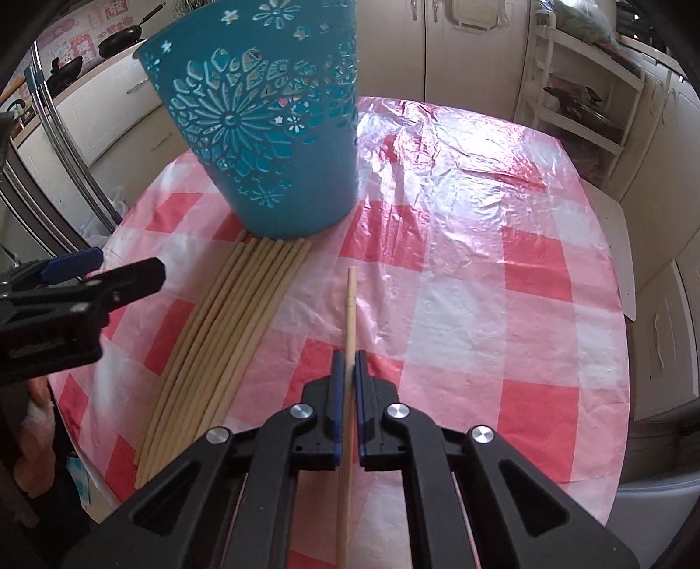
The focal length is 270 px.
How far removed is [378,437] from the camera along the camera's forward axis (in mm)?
70

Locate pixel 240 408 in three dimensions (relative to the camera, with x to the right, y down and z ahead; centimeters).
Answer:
(-5.9, 6.2, 12.7)

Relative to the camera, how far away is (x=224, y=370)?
0.456 ft

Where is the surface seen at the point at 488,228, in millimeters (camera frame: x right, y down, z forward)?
(100, -47, 172)

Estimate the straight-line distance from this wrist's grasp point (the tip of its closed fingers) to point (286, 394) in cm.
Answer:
3.8

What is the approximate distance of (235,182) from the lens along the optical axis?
0.136 metres

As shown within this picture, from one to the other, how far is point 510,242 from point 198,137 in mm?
206

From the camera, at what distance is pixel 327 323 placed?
15.0 centimetres

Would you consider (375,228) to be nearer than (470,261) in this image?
No

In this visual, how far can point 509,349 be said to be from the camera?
128 millimetres

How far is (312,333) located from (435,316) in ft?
0.227

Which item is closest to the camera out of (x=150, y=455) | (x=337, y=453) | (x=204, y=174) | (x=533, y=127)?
(x=337, y=453)

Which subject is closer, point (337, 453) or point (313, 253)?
point (337, 453)

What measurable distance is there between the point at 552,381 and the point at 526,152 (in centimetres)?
24.6

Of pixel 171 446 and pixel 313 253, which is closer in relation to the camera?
pixel 171 446

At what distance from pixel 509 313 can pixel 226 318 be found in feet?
0.565

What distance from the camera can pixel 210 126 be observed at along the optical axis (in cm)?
9.8

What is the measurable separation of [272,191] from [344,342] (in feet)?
0.312

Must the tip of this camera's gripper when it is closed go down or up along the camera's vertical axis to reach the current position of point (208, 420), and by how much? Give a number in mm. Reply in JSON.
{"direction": "down", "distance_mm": 34}

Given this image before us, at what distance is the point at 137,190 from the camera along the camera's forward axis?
875 mm

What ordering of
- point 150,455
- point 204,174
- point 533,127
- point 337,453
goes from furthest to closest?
1. point 533,127
2. point 204,174
3. point 150,455
4. point 337,453

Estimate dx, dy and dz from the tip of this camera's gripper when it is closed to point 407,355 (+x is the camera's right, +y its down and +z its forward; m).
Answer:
(0.029, -0.004, 0.006)

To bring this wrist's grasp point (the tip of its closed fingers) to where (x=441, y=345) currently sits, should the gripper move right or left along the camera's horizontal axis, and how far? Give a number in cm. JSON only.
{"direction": "right", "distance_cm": 4.7}

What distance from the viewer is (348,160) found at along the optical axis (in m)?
0.155

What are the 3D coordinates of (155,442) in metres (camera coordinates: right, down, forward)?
(-0.120, 0.092, 0.114)

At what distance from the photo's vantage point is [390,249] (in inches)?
6.74

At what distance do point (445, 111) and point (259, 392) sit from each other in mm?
363
